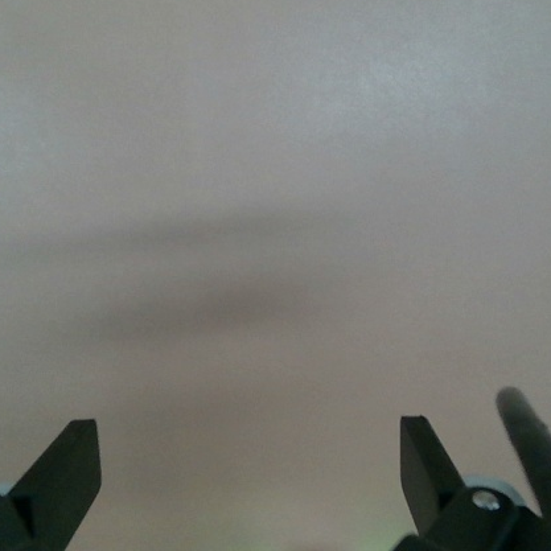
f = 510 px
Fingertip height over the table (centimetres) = 43.9
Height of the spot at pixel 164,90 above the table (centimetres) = 0.0
